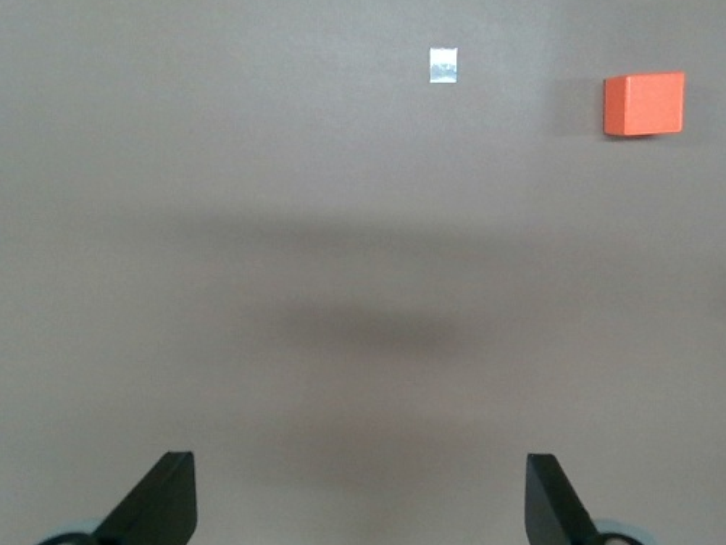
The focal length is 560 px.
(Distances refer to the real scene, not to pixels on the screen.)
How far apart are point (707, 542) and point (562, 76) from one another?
1.769 feet

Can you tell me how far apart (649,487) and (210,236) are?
1.746 ft

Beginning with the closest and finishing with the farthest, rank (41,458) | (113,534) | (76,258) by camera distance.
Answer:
(113,534) < (76,258) < (41,458)

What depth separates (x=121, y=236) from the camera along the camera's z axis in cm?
54.5

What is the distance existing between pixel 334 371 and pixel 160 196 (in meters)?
0.238

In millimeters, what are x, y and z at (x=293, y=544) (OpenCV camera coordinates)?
(-76, 300, 634)

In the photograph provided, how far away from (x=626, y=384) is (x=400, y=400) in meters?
0.234

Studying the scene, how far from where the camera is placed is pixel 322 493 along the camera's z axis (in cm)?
61.4

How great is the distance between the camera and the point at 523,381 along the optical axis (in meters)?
0.569

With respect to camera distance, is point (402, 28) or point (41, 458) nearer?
point (402, 28)

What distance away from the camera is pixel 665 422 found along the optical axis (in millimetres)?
575

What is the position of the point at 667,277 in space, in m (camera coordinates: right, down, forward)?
(0.299, 0.005, 0.532)

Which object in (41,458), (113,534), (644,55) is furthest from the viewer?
(41,458)

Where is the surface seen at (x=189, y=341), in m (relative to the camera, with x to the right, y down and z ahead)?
(-0.172, 0.068, 0.572)

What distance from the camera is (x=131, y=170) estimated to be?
527 mm

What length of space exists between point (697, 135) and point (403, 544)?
1.708 ft

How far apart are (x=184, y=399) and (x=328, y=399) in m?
0.147

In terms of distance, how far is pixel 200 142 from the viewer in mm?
517

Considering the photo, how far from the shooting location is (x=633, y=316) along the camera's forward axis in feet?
1.789

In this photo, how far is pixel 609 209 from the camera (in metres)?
0.517

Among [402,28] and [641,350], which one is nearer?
[402,28]

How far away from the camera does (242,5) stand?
1.585 feet
